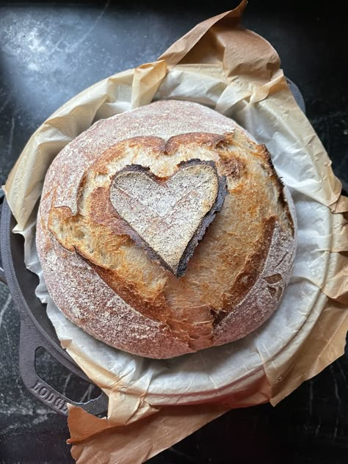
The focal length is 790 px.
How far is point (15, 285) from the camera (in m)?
0.752
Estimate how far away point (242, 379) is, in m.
0.730
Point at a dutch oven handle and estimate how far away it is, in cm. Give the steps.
Position in the image: (40, 384)
Endpoints: (20, 317), (94, 415)
Apparent size = √((94 - 20)² + (415 - 317)²) = 123 px
Actual size ≈ 11.4 cm
Distance from the camera = focal length · actual size / apparent size = 790 · 11.4 / 123 = 73.2 cm
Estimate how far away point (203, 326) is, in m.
0.695
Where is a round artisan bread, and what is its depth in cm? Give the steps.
Position in the image: (164, 230)
Endpoints: (41, 197), (292, 263)
Apparent size = √((292 - 41)² + (263 - 197)²) = 260 px
Actual size ≈ 22.7 cm
Distance from the camera = focal length · actual size / apparent size = 790 · 22.7 / 260 = 69.0 cm
